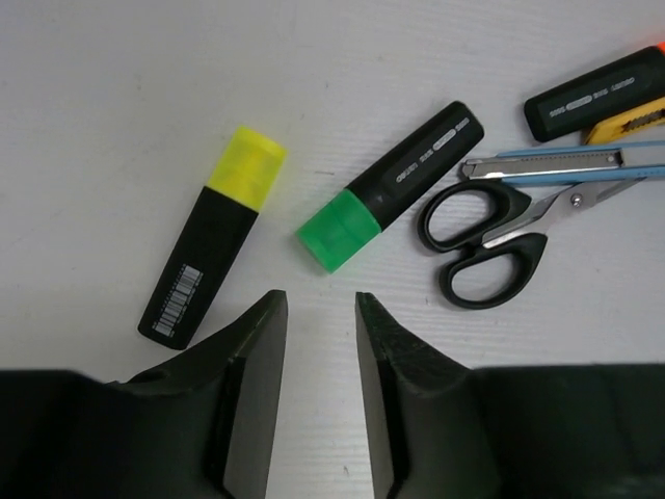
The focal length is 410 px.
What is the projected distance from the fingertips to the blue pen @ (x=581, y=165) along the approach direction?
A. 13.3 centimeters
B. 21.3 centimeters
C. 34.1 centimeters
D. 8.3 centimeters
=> D
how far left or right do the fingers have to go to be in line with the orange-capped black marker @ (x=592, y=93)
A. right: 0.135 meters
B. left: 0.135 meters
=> A
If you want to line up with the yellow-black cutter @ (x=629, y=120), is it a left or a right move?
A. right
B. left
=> A
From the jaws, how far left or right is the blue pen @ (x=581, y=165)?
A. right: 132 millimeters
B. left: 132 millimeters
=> A
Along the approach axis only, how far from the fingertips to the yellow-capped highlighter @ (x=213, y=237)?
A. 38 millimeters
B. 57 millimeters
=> A
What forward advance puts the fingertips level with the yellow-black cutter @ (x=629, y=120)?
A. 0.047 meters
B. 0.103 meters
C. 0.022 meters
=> B
